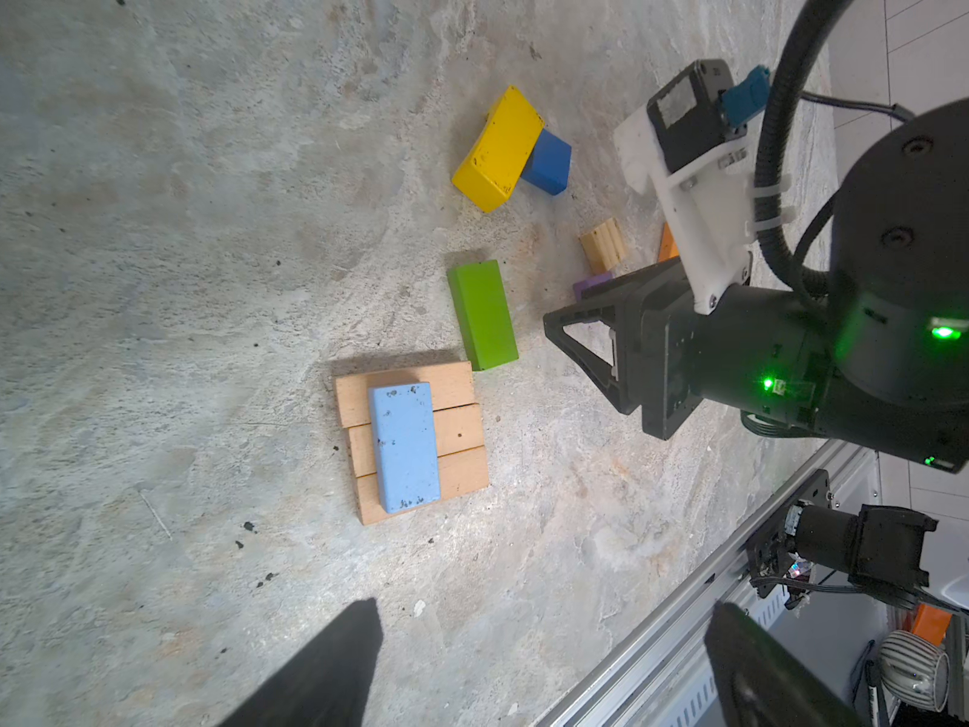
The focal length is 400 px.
Prompt: Suppose the photo is turned upside down. Does the dark-blue cube at (547, 168) end up nearer the bottom than the green bar at (475, 281)?
Response: Yes.

Prompt: With y pointing up, when moving the mouse from the green bar at (475, 281) to the dark-blue cube at (547, 168), is the vertical offset positive or negative?
Response: Positive.

